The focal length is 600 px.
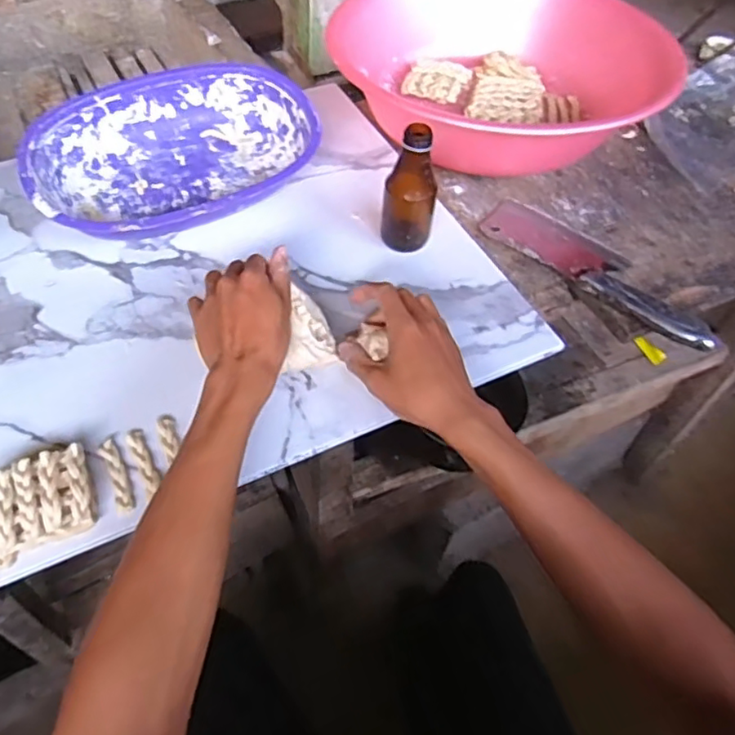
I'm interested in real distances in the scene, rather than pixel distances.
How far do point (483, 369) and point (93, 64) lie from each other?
1466mm

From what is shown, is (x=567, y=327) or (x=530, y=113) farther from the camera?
(x=567, y=327)

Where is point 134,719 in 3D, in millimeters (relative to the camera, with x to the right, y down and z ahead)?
(-113, 163, 313)

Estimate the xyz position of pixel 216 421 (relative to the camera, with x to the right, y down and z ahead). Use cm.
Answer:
(-10.3, 3.3, 41.3)

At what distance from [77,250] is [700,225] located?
2.255 feet

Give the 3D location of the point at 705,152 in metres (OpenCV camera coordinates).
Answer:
(0.434, -0.284, 0.781)

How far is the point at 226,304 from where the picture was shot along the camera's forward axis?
46.5 cm

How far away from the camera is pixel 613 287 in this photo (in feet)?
2.00

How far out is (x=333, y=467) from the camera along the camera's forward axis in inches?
29.16

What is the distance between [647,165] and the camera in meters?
0.76

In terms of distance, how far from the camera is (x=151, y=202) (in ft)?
2.06

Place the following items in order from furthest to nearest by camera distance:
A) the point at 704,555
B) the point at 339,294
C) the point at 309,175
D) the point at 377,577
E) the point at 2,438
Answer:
the point at 704,555 → the point at 377,577 → the point at 309,175 → the point at 339,294 → the point at 2,438

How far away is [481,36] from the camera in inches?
33.84

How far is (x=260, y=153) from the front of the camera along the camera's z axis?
0.68 metres

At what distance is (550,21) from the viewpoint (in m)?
0.81

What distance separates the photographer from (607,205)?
2.323ft

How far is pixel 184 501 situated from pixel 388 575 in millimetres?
943

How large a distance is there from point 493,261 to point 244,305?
293mm

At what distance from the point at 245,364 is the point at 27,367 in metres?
0.22

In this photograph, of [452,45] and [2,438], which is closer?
[2,438]

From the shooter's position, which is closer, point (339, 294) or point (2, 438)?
point (2, 438)

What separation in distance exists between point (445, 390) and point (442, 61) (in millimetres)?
595

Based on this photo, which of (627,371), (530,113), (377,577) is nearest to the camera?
(530,113)
